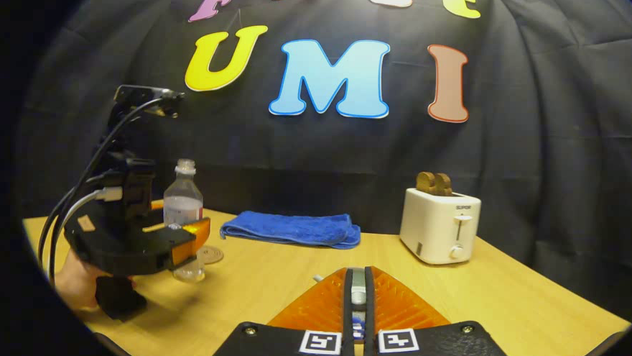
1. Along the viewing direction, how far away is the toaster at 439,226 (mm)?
Around 401 mm.
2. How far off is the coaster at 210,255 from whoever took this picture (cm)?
Around 41.7 cm.
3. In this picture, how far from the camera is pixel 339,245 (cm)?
Around 54.5 cm.
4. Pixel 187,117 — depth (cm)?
Around 71.6 cm.
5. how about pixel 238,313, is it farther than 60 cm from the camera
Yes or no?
No.
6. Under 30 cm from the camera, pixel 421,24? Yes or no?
No.
